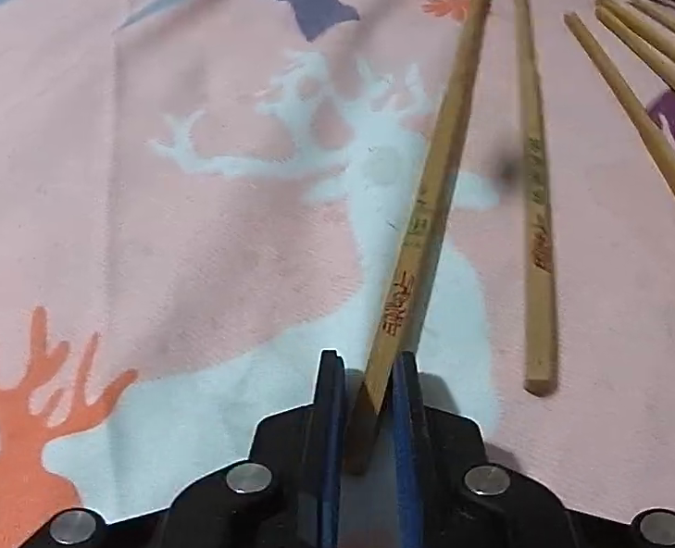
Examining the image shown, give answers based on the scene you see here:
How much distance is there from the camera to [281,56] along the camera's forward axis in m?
0.20

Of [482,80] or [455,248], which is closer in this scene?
[455,248]

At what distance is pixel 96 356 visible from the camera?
135mm

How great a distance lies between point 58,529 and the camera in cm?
6.5

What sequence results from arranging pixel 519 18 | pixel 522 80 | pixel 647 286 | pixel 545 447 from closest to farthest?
pixel 545 447, pixel 647 286, pixel 522 80, pixel 519 18

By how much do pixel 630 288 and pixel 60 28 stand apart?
254mm

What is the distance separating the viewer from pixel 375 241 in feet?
0.50

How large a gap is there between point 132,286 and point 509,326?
0.323 ft

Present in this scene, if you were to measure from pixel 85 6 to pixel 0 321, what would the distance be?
17.2 centimetres

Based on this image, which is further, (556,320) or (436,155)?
(436,155)

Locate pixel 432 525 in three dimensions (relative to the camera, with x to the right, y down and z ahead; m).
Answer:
(0.013, 0.035, 0.072)

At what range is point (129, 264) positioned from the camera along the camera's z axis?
151mm

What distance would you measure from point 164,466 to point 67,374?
36mm

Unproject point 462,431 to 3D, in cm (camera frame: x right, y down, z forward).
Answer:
(2.1, 2.7, 9.2)

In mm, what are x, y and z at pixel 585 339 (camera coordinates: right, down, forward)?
(62, 17, 134)

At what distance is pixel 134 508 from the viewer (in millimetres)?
113

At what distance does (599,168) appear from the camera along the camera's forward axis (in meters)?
0.17

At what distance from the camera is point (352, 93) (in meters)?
0.19

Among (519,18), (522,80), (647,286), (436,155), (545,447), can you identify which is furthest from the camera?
(519,18)

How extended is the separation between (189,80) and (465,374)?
0.14 meters

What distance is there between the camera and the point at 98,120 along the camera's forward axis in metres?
0.18

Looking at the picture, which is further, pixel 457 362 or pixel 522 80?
pixel 522 80
